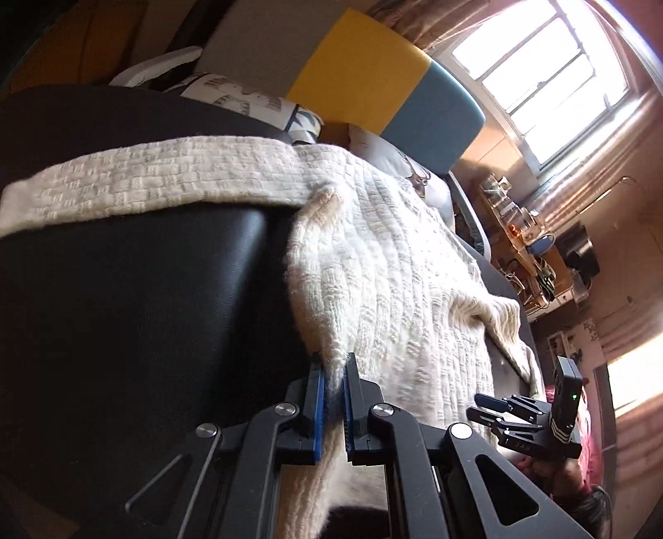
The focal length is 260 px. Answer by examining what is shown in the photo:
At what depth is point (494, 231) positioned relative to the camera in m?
1.252

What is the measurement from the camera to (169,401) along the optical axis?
0.133 m

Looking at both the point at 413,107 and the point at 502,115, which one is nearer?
the point at 413,107

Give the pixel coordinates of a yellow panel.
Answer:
(361, 66)

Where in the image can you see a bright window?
(547, 75)

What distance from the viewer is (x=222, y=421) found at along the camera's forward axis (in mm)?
145

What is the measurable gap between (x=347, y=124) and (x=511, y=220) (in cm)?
107.3

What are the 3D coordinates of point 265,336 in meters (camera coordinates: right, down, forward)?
(-0.051, 0.036, 0.190)

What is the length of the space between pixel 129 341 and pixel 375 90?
0.962m

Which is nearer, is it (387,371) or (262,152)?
(387,371)

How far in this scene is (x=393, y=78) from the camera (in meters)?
0.642

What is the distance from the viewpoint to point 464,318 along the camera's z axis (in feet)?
1.227

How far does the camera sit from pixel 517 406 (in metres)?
0.274

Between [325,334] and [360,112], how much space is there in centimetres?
90.0

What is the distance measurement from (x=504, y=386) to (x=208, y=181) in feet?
1.918

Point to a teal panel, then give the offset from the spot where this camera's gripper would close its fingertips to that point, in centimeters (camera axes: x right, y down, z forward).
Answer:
[435,120], offset (41.2, -70.1, 64.8)

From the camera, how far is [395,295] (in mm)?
245

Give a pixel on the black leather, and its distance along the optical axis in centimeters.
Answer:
[145, 299], 15.4 centimeters

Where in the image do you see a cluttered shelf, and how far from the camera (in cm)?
(518, 232), 121.7 cm

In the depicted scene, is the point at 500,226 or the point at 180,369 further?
the point at 500,226

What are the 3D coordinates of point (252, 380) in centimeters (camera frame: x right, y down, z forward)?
(-5.7, 6.5, 16.9)

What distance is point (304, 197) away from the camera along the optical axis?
27.5cm

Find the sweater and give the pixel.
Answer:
(373, 265)
